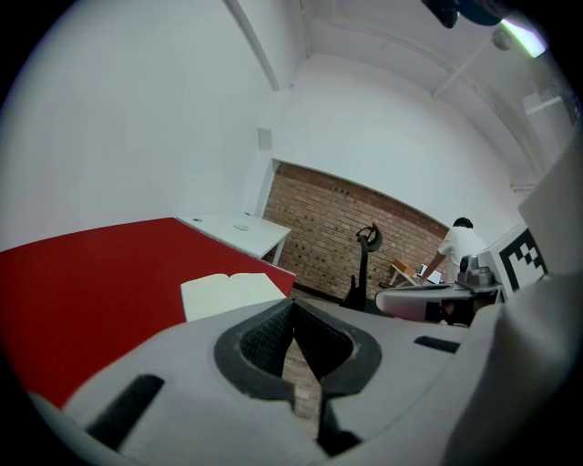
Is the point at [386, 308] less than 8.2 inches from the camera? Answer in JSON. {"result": true}
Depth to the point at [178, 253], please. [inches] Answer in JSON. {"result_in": 16.7}
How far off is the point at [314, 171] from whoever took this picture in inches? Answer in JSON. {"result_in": 58.5}
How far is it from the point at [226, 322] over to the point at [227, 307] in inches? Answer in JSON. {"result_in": 12.0}
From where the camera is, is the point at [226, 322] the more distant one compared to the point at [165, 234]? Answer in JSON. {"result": false}
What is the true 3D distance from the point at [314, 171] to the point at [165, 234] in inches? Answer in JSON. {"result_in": 58.1}
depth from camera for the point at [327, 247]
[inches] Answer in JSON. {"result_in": 62.7}
